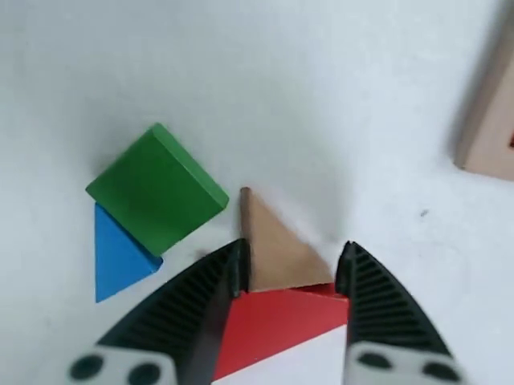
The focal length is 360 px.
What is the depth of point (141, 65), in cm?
11.3
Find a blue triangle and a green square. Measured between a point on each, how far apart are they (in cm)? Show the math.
Blue triangle: pixel (124, 262), depth: about 13.8 cm
Green square: pixel (156, 190), depth: about 12.3 cm
Gap in the image plane: about 3.2 cm
Depth gap = 13.8 - 12.3 = 1.5 cm
Distance = sqrt(gap in the image plane^2 + depth gap^2) = sqrt(3.2^2 + 1.5^2) = 3.5 cm
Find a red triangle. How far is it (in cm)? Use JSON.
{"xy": [268, 322], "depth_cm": 15.1}
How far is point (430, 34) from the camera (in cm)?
10.4
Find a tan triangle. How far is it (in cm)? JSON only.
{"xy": [284, 262], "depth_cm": 12.8}
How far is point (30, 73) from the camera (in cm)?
11.6
